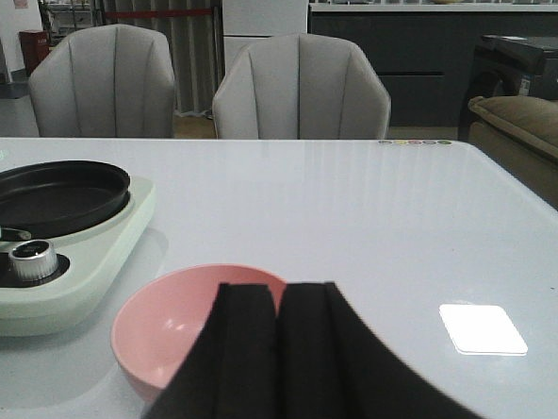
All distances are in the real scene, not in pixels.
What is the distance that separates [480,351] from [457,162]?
1.581 ft

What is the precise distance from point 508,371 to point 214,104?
3.293 feet

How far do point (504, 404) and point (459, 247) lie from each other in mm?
223

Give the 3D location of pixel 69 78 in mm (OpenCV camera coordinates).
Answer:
(-693, -431, 1514)

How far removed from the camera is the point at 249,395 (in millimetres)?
75

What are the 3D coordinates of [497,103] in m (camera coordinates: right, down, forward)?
(0.716, -0.349, 1.543)

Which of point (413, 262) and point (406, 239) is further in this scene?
point (406, 239)

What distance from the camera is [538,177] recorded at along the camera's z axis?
4.230 feet

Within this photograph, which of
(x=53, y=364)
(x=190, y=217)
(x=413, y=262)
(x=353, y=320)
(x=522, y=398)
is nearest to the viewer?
(x=353, y=320)

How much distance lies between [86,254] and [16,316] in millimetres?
74

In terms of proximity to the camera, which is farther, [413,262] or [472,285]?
[413,262]

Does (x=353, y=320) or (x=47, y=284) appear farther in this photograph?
(x=47, y=284)

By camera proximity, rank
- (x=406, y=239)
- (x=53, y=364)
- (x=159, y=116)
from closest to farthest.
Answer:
1. (x=53, y=364)
2. (x=406, y=239)
3. (x=159, y=116)

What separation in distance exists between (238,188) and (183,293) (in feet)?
1.074

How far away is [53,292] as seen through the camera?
0.350 meters

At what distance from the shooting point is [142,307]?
344 millimetres

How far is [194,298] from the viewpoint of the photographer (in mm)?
377

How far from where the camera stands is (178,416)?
6.8 centimetres

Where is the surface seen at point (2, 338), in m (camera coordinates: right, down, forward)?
(-0.230, 0.107, 0.388)

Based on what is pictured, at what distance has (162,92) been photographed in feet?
4.736

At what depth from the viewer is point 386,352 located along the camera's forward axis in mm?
84

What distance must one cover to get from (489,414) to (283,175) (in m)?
0.471

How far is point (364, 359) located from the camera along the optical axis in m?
0.081
